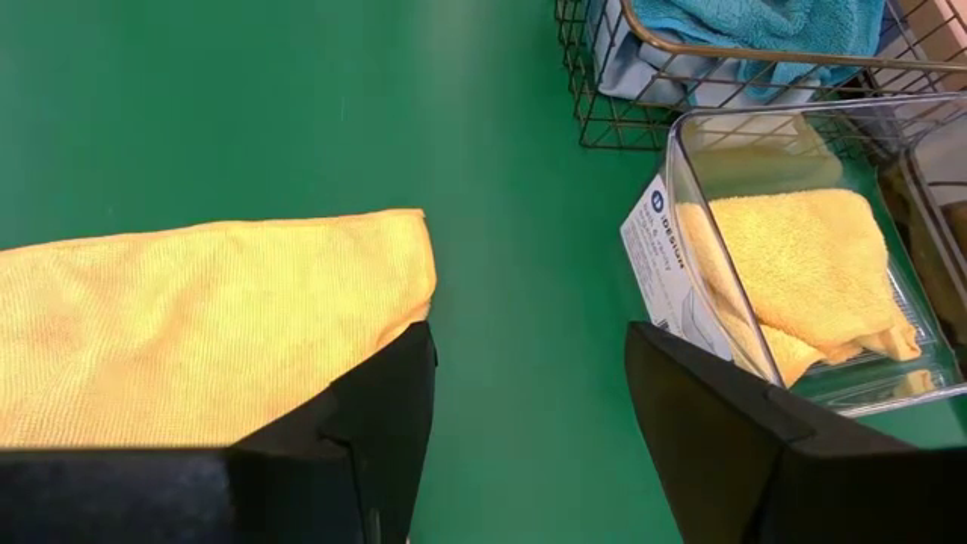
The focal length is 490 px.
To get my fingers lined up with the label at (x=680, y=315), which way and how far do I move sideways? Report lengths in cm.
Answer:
9.8 cm right.
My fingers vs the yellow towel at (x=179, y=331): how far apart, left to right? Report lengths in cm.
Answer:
17.3 cm left.
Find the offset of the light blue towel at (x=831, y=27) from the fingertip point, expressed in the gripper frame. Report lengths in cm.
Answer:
23.3 cm right, 9.7 cm up, 28.0 cm forward.
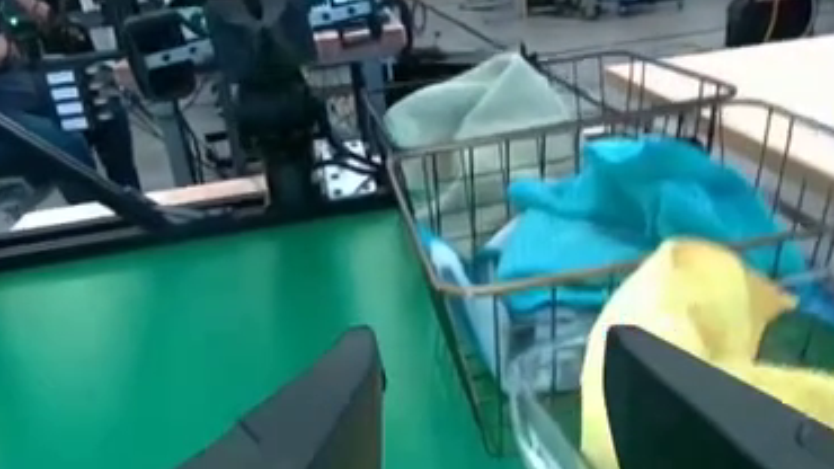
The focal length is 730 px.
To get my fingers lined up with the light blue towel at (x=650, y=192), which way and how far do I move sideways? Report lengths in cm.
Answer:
13.0 cm right.
